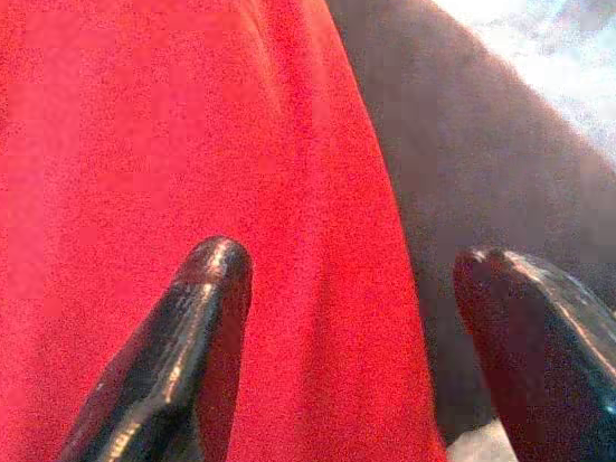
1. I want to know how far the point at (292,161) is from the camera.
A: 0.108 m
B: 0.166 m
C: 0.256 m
B
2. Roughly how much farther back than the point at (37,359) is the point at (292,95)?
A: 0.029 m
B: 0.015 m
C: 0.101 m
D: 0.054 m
D
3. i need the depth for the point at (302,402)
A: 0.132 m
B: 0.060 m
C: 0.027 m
A
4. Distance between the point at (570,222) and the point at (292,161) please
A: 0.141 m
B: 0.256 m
A
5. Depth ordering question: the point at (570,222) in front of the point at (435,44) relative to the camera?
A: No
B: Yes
B
